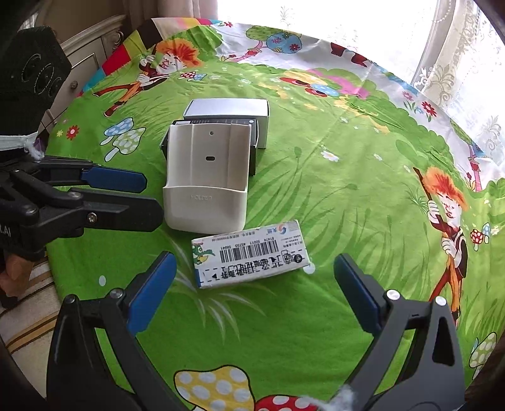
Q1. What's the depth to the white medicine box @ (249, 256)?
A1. 117 mm

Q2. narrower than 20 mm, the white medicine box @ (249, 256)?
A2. no

